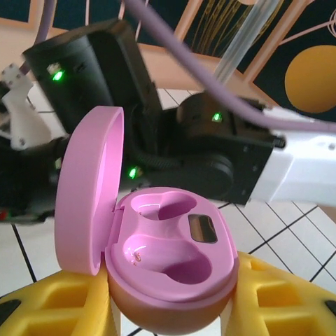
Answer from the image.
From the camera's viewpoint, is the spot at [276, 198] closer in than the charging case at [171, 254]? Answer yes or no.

No

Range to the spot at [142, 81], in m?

0.183 m

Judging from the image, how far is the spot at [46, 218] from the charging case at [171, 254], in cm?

20.6 cm

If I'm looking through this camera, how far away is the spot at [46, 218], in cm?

25.3 cm

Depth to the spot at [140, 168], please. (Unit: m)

0.193 m

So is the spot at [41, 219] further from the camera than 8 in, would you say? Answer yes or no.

Yes

